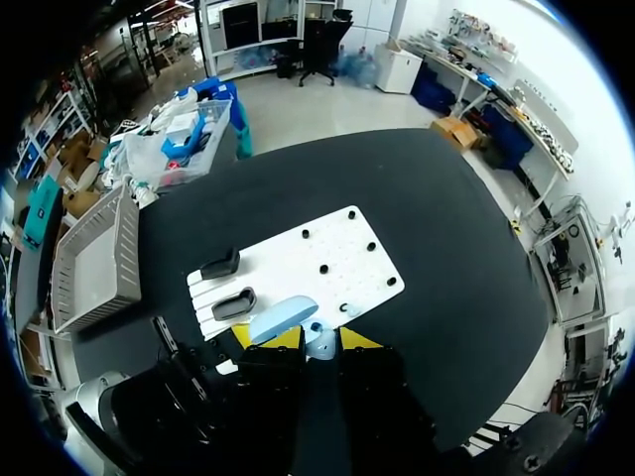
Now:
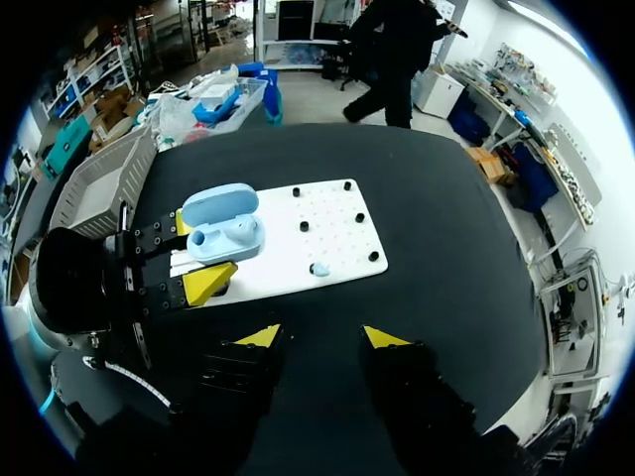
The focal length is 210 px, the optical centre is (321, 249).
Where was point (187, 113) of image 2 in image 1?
[155, 151]
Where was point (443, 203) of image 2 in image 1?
[438, 206]
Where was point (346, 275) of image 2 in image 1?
[372, 304]
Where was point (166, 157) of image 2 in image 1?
[151, 213]
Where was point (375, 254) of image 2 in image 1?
[393, 279]
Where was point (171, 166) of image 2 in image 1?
[160, 223]
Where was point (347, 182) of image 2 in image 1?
[351, 211]
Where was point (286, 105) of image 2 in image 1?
[250, 114]
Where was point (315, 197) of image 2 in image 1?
[324, 235]
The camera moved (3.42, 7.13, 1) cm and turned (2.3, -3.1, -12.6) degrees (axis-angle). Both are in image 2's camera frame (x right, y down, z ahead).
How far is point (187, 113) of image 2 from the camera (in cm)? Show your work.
Match in image 1: (155, 151)
Lens distortion: too large to triangulate
Estimated depth ≈ 61.5 cm
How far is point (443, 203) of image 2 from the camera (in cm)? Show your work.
Match in image 1: (438, 206)
Lens distortion: too large to triangulate
Estimated depth ≈ 34.7 cm
